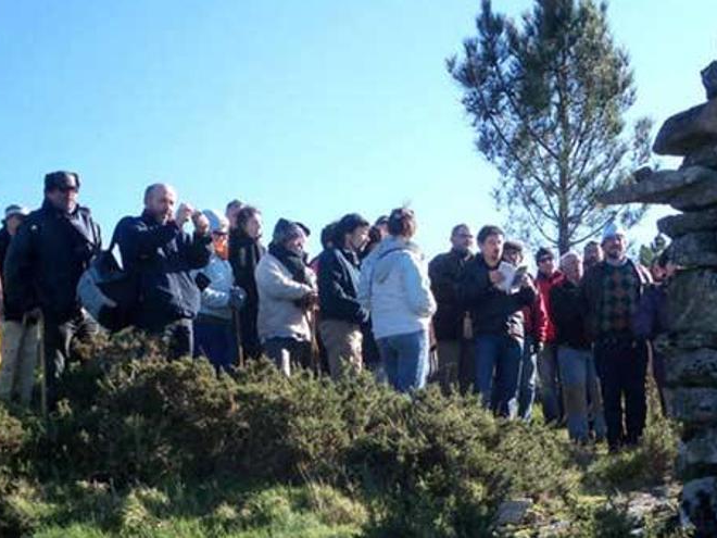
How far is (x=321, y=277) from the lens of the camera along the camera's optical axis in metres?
9.85

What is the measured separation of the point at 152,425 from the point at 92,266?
1.46 metres

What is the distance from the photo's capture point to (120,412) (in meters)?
8.21

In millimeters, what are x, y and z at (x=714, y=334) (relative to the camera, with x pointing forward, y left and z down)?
(6432, -2086, 382)

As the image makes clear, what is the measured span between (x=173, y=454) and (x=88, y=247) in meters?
1.98

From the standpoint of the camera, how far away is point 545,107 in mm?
24963

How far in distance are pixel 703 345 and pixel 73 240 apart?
4.93m

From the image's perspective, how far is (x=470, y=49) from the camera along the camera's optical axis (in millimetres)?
25940

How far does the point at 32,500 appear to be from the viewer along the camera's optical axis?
7.28 metres

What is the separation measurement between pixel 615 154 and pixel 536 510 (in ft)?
61.5

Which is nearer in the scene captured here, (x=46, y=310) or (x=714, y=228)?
(x=714, y=228)

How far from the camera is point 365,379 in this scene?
8.65 m

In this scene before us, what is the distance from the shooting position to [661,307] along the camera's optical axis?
9873 mm

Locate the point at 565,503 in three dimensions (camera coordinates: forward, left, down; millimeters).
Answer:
(7161, -1345, 1525)

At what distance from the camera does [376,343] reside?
10375mm

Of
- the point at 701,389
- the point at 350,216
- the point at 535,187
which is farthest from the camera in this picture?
the point at 535,187

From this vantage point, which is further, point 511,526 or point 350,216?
point 350,216

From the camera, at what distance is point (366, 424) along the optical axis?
321 inches

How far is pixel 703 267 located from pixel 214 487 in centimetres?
353

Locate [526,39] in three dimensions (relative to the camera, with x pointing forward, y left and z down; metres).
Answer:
(25.32, -3.85, -5.26)

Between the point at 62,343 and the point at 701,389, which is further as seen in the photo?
the point at 62,343

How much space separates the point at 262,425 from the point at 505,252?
12.7 feet

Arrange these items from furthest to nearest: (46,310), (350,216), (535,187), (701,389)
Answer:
(535,187)
(350,216)
(46,310)
(701,389)
